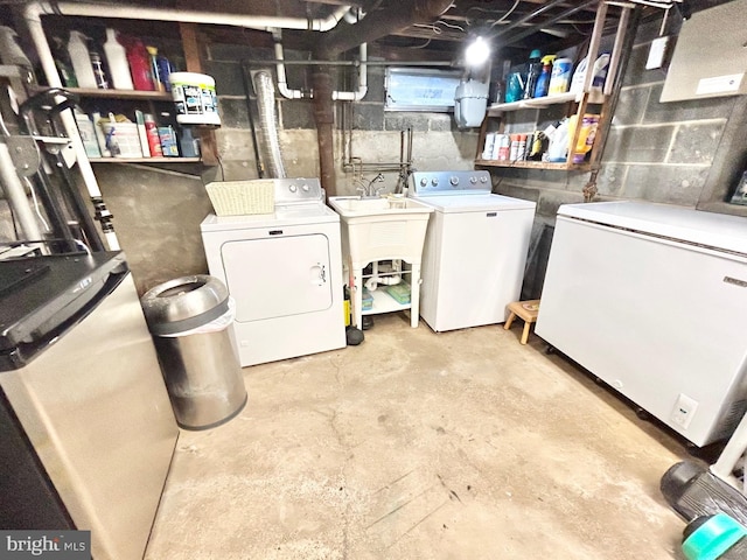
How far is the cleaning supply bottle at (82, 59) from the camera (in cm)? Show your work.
Opposite edges: (72, 30), (87, 89)
Physical size ≈ 33.0 cm
Apparent size = √((87 - 72)² + (89 - 30)²) = 61 px
Focal length ≈ 330 px
Distance from the camera = focal length × physical size / apparent size = 330 × 33.0 / 61 = 178.5 cm
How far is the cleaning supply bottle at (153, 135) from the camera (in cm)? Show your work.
Opposite edges: (149, 113), (156, 157)
Physical size ≈ 27.7 cm
Apparent size = √((156 - 149)² + (157 - 113)²) = 45 px
Distance from the camera = focal length × physical size / apparent size = 330 × 27.7 / 45 = 203.1 cm
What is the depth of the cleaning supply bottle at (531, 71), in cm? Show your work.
Opposite edges: (536, 49), (529, 99)
Physical size ≈ 36.1 cm
Apparent size = √((536 - 529)² + (99 - 49)²) = 50 px
Distance from the camera = focal length × physical size / apparent size = 330 × 36.1 / 50 = 238.3 cm
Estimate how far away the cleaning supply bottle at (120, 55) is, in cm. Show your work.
Opposite edges: (109, 28), (125, 90)
Physical size ≈ 36.0 cm
Apparent size = √((125 - 109)² + (90 - 28)²) = 64 px
Distance from the camera = focal length × physical size / apparent size = 330 × 36.0 / 64 = 185.6 cm
